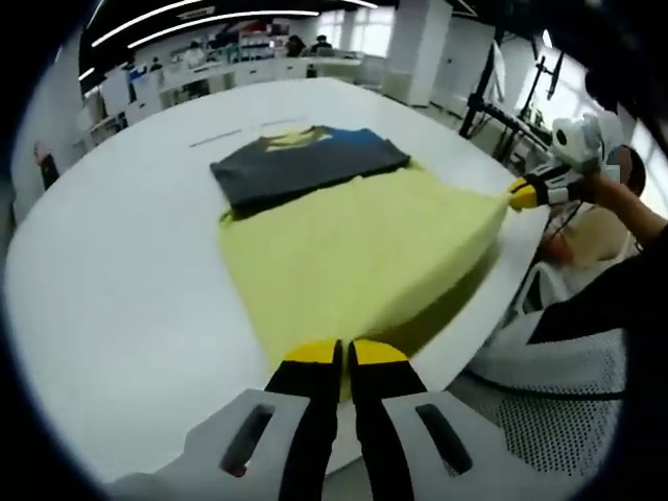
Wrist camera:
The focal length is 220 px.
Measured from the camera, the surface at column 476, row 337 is 7.4 inches away.
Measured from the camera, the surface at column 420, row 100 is 133.9 inches away.
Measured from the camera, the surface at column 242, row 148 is 13.5 inches away.
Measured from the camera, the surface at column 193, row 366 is 5.6 inches away.
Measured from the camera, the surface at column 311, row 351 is 3.9 inches away.
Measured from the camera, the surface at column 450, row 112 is 138.3 inches away.
